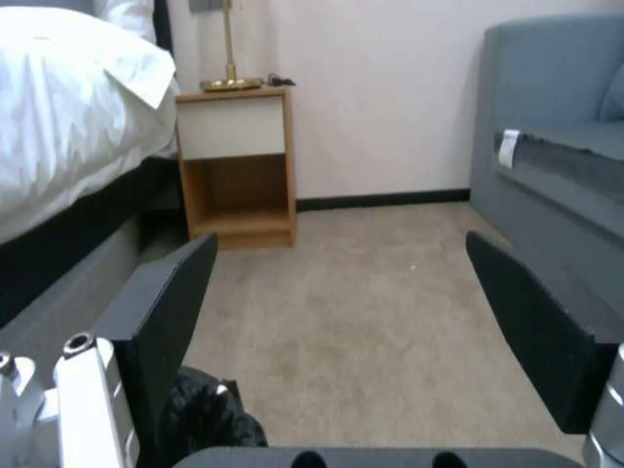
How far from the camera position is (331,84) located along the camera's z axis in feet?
4.52

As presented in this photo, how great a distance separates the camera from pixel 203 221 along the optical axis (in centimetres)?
127.2

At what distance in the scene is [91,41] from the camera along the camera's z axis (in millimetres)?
787

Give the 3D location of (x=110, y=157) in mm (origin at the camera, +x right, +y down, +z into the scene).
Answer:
(-488, -144, 758)

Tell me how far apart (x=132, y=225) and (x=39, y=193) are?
507 millimetres

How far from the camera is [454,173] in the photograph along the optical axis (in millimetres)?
1491

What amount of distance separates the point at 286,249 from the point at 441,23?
94.9cm

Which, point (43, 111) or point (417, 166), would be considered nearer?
point (43, 111)

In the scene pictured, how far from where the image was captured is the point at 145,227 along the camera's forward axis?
1408 mm

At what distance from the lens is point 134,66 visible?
81.0 centimetres

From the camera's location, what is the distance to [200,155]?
1.12 m

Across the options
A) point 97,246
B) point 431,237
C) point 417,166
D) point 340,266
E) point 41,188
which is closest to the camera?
point 41,188

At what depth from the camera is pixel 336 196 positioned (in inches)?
59.61

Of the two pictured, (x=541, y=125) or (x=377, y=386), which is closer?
(x=377, y=386)

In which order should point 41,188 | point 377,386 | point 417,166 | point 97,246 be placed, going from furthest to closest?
1. point 417,166
2. point 97,246
3. point 377,386
4. point 41,188

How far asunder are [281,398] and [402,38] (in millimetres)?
1188

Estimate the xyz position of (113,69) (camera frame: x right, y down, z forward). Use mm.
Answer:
(-506, -318, 794)

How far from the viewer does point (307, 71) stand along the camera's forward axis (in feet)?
4.47

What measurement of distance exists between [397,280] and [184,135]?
80.4cm

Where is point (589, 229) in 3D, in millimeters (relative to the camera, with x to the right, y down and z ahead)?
(676, -15, 777)

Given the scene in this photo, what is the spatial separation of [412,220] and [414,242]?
189mm

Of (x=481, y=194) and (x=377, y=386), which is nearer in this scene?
(x=377, y=386)

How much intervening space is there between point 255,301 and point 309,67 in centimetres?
81.7
